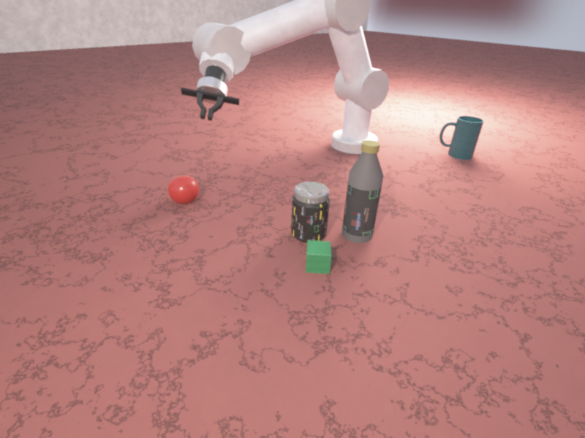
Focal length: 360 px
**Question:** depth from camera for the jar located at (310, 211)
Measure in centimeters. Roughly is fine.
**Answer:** 63cm.

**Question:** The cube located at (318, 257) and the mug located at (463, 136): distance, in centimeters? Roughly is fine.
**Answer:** 69cm.

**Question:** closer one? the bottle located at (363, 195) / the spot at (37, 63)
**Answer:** The bottle located at (363, 195).

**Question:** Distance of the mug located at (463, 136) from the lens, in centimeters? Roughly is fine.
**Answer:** 102cm.

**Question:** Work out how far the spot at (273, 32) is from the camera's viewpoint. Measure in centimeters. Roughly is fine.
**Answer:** 85cm.

